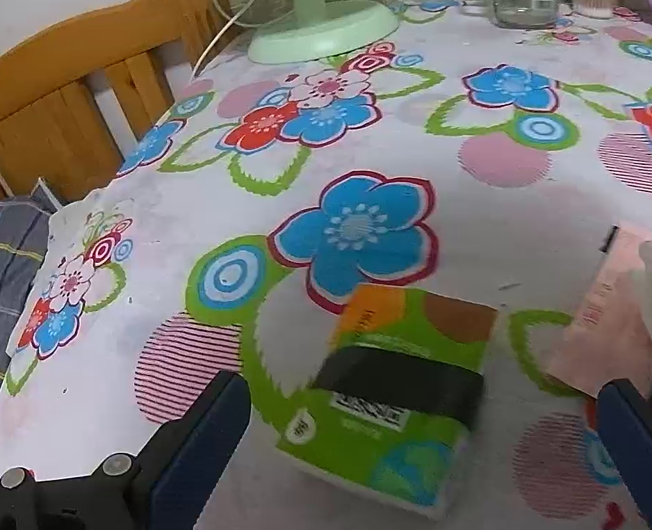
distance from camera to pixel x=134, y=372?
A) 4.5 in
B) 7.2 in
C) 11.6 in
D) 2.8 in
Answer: B
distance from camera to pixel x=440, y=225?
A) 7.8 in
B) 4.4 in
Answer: A
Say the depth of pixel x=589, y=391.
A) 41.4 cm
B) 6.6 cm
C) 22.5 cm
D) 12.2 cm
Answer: D
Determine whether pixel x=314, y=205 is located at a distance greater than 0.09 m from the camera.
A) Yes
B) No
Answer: A
